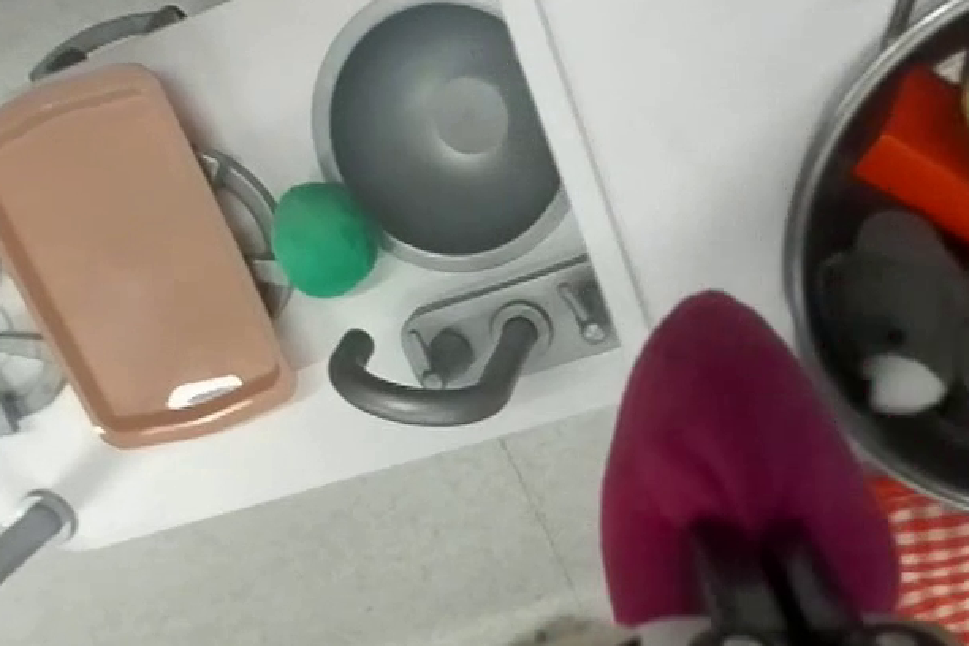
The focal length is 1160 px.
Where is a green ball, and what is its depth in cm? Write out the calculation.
Position in the image: (323, 230)
Endpoints: (288, 191), (355, 285)
Size in the image = √((355 − 288)² + (285 − 191)²) = 115 px
True size ≈ 6.6 cm
Depth = focal length × true size / size in the image = 1160 × 6.6 / 115 = 66.6 cm
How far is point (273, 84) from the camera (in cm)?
68.4
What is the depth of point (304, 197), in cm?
67.6
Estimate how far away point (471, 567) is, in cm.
132.9
